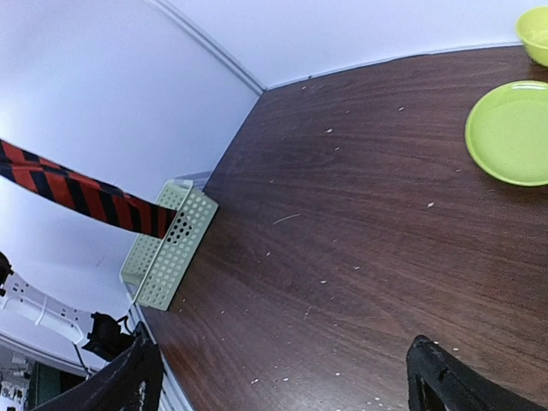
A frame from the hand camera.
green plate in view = yep
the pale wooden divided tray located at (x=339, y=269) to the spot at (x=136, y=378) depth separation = can't see any pale wooden divided tray
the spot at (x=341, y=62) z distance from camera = 583 mm
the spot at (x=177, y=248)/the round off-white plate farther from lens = round off-white plate not visible
